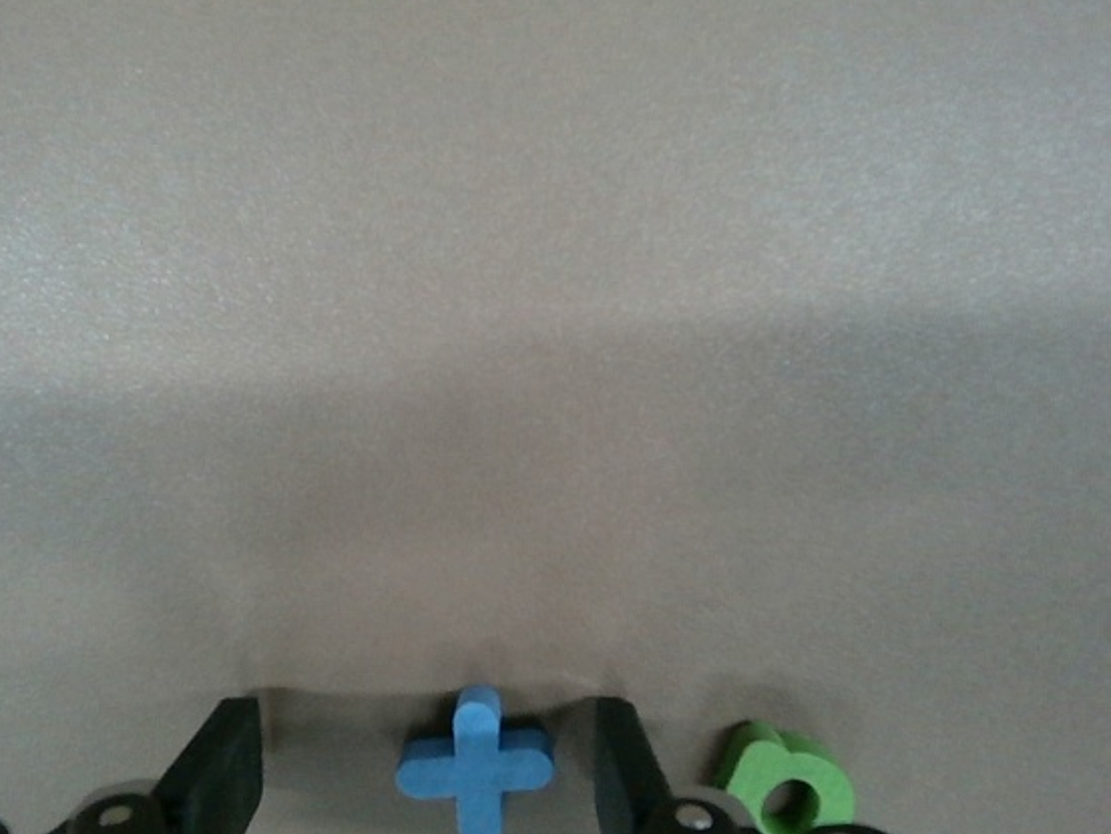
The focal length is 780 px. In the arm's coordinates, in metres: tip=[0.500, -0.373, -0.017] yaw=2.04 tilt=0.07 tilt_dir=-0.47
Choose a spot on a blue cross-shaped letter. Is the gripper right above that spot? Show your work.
Blue cross-shaped letter: pixel (473, 766)
Going straight down, the gripper lands at: (425, 761)
Gap right in the picture ~ 0.011 m
Gap up in the picture ~ 0.008 m
Picture right, in the arm's axes = (cos(yaw), sin(yaw)) = (cos(2.04), sin(2.04)) = (-0.452, 0.892)
Picture up, in the arm's axes = (-sin(yaw), cos(yaw)) = (-0.892, -0.452)
Move = gap right * picture right + gap up * picture up = 0.011 * (-0.452, 0.892) + 0.008 * (-0.892, -0.452) = (-0.012, 0.006) m
Goal = tip + move = (0.500, -0.373) + (-0.012, 0.006) = (0.488, -0.367) m
Length of the move = sqrt((-0.012)**2 + 0.006**2) = 0.013 m
Lined up (within 0.02 m)? 0.013 < 0.02, so yes
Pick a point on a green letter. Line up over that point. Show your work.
Green letter: pixel (786, 788)
Going straight down, the gripper lands at: (425, 761)
Gap right in the picture ~ 0.072 m
Gap up in the picture ~ 0.000 m
Picture right, in the arm's axes = (cos(yaw), sin(yaw)) = (cos(2.04), sin(2.04)) = (-0.452, 0.892)
Picture up, in the arm's axes = (-sin(yaw), cos(yaw)) = (-0.892, -0.452)
Move = gap right * picture right + gap up * picture up = 0.072 * (-0.452, 0.892) + 0.000 * (-0.892, -0.452) = (-0.033, 0.064) m
Goal = tip + move = (0.500, -0.373) + (-0.033, 0.064) = (0.467, -0.309) m
Length of the move = sqrt((-0.033)**2 + 0.064**2) = 0.072 m
Lined up already (within 0.02 m)? 0.072 >= 0.02, so no
